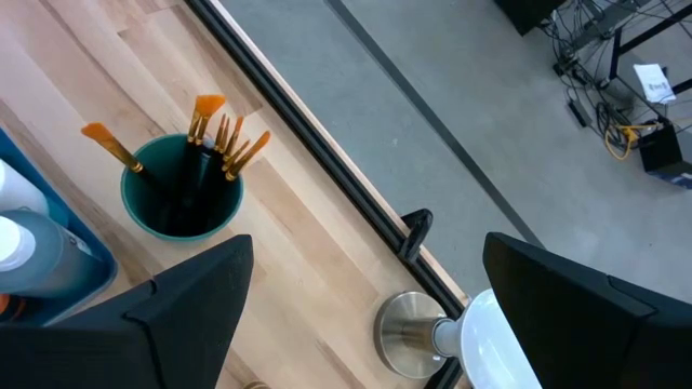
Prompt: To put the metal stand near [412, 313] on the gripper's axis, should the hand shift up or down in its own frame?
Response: Down

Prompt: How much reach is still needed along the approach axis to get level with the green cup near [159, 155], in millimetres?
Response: About 176 millimetres

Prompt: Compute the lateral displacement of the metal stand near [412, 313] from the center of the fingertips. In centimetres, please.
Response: Right by 7 centimetres

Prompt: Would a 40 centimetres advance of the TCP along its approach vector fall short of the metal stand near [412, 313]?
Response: Nope

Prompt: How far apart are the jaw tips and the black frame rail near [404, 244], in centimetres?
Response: About 36 centimetres

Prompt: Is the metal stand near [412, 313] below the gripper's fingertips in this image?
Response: Yep

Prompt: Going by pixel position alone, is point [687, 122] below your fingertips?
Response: Nope

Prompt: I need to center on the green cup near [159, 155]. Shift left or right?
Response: Left

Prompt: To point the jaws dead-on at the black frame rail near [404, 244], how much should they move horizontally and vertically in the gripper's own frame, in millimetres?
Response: Right by 66 millimetres, down by 169 millimetres

